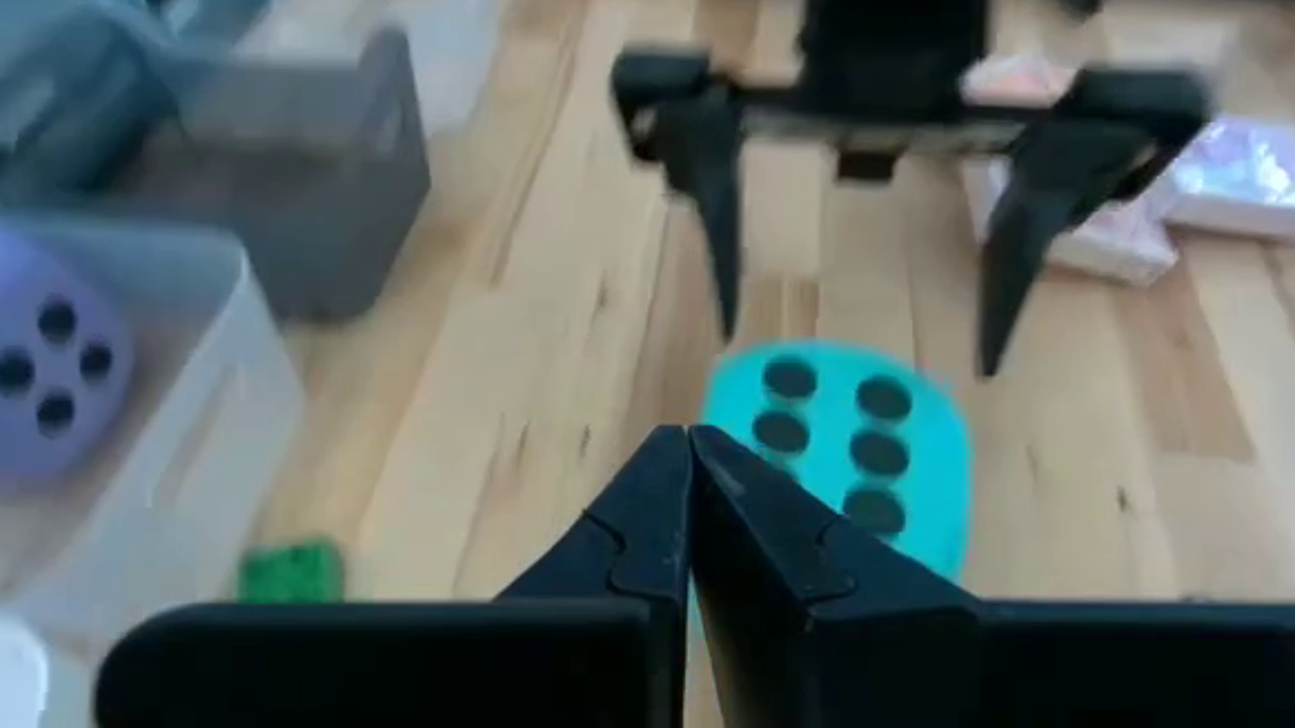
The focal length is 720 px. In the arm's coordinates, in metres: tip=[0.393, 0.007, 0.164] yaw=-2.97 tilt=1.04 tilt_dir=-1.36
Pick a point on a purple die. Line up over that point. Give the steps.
Purple die: pixel (23, 346)
Spot straight below the gripper: (688, 715)
Offset right in the image ≈ -0.243 m
Offset up in the image ≈ 0.110 m
Image right, in the arm's axes = (cos(yaw), sin(yaw)) = (cos(-2.97), sin(-2.97)) = (-0.985, -0.171)
Image up, in the arm's axes = (-sin(yaw), cos(yaw)) = (0.171, -0.985)
Move = offset right * image right + offset up * image up = -0.243 * (-0.985, -0.171) + 0.110 * (0.171, -0.985) = (0.258, -0.067) m
New position = tip + move = (0.393, 0.007) + (0.258, -0.067) = (0.651, -0.060) m
Length of the move = sqrt(0.258^2 + (-0.067)^2) = 0.267 m
Lined up already (within 0.02 m)? 0.267 >= 0.02, so no
